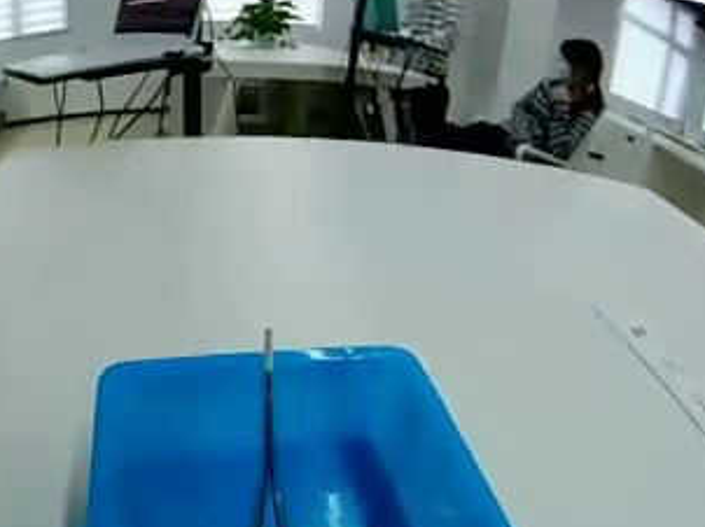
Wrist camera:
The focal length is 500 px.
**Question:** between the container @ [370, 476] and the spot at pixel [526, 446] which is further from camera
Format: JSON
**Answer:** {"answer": "spot at pixel [526, 446]"}

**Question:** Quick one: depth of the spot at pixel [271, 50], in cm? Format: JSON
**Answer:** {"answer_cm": 272.7}

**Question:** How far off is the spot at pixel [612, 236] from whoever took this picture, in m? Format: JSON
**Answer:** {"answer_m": 0.570}

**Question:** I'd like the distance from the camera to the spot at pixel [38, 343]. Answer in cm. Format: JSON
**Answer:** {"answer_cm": 23.7}

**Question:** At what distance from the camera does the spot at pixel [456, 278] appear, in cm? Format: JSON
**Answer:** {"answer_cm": 38.0}

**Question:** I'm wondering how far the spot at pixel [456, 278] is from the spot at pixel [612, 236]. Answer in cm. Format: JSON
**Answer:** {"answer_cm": 32.1}

